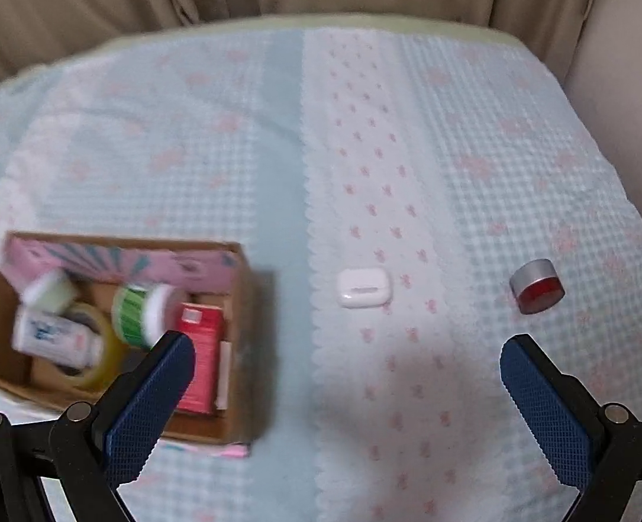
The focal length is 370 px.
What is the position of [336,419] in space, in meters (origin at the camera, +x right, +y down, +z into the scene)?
(0.013, 0.149, 0.320)

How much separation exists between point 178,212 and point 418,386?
0.341 metres

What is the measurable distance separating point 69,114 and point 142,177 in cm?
30.1

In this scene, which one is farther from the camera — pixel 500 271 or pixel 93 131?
pixel 93 131

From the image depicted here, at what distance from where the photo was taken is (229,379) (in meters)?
0.256

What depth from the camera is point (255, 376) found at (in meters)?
0.341

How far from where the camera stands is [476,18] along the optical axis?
65.0cm

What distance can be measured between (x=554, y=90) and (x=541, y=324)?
1.631ft

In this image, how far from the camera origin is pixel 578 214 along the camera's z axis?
1.344 feet

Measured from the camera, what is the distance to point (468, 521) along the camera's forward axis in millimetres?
254

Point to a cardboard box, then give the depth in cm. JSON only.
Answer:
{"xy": [239, 341], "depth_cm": 28.6}

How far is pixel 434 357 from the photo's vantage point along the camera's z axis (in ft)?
1.119

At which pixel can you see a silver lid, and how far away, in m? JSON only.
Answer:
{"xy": [532, 274], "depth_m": 0.331}

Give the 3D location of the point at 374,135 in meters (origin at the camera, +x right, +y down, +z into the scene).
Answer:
(0.073, -0.173, 0.480)

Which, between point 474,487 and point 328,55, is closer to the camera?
point 474,487

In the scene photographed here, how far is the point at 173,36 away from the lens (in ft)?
2.098

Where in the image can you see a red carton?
(199, 361)

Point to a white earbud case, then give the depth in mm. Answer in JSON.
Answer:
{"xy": [364, 287], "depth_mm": 372}

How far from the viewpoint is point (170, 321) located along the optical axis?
320 millimetres

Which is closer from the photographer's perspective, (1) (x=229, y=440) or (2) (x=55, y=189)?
(1) (x=229, y=440)

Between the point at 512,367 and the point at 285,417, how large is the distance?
0.268 metres
